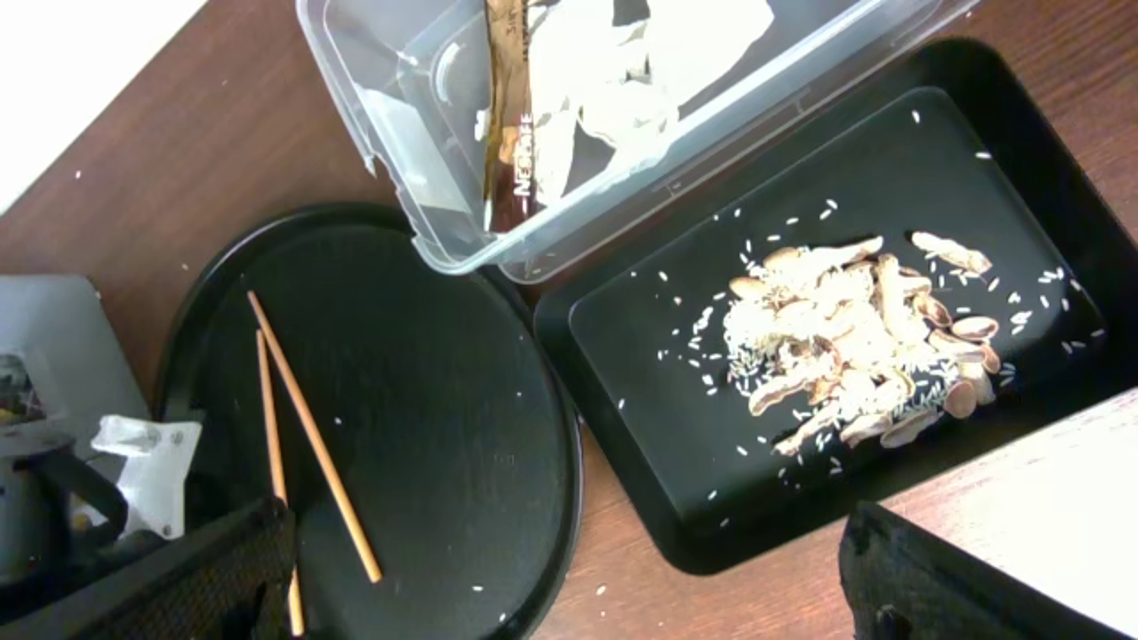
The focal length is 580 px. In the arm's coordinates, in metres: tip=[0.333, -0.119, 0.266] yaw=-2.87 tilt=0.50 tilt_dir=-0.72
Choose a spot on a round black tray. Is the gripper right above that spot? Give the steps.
Round black tray: pixel (436, 399)
Where the gripper would land: (692, 368)
Offset right in the picture ≈ -0.176 m
Offset up in the picture ≈ -0.028 m
Picture right, in the arm's axes = (cos(yaw), sin(yaw)) = (cos(-2.87), sin(-2.87)) = (-0.963, -0.268)
Picture up, in the arm's axes = (-sin(yaw), cos(yaw)) = (0.268, -0.963)
Move = offset right * picture right + offset up * picture up = -0.176 * (-0.963, -0.268) + (-0.028) * (0.268, -0.963) = (0.162, 0.074) m
New position = tip + move = (0.333, -0.119) + (0.162, 0.074) = (0.495, -0.045) m
Length of the move = sqrt(0.162^2 + 0.074^2) = 0.178 m
Lined up (within 0.02 m)? 0.178 >= 0.02, so no
